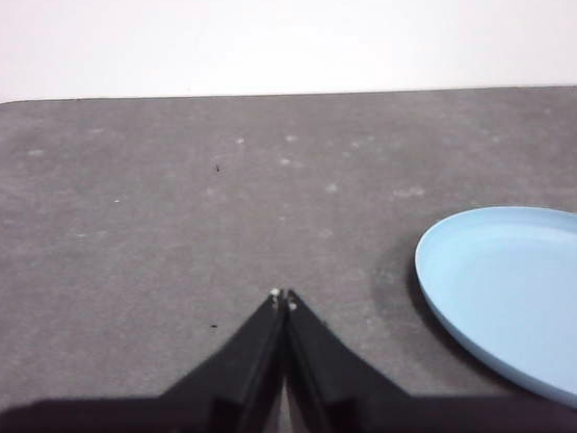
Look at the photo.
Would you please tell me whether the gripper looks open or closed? It looks closed.
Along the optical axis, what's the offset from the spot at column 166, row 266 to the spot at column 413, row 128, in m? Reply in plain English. In this image, the spot at column 413, row 128 is behind the spot at column 166, row 266 by roughly 0.27 metres.
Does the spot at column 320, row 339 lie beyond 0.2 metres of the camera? nope
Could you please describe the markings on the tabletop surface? The surface is mottled, with scattered pale blotches and a few small dark specks.
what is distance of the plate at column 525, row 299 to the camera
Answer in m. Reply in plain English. Looking through the camera, the plate at column 525, row 299 is about 0.33 metres away.
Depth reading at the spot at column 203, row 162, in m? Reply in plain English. In camera coordinates, the spot at column 203, row 162 has a depth of 0.53 metres.
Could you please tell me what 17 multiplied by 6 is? 17 multiplied by 6 is 102.
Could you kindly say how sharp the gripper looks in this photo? The gripper looks blurry, especially toward the bottom edge of the photo.
